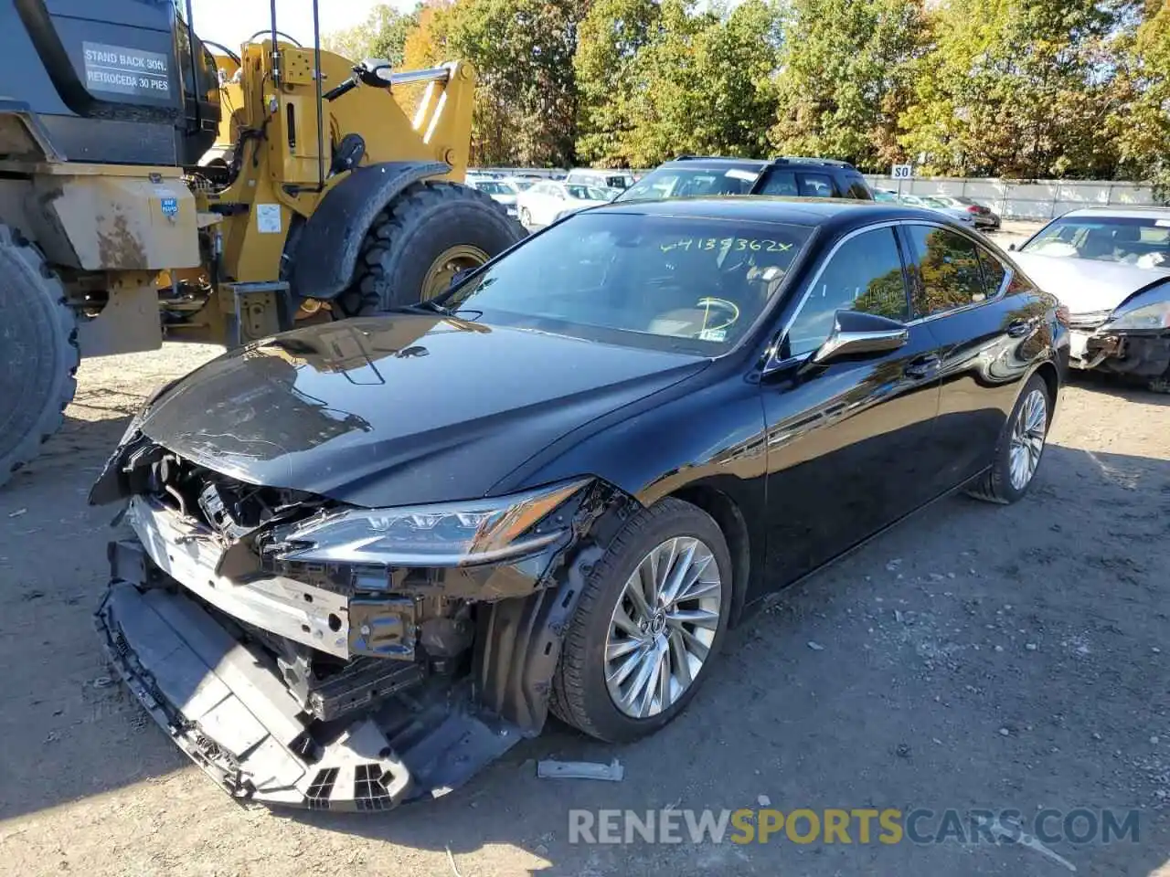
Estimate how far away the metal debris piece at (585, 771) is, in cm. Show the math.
Opposite edges: (536, 770), (624, 770)
Physical span ≈ 27.7 cm
Span in pixels = 624 - 536 = 88 px
Focal length ≈ 920 px
Distance from the camera = focal length × physical span / span in pixels = 920 × 27.7 / 88 = 289.6 cm
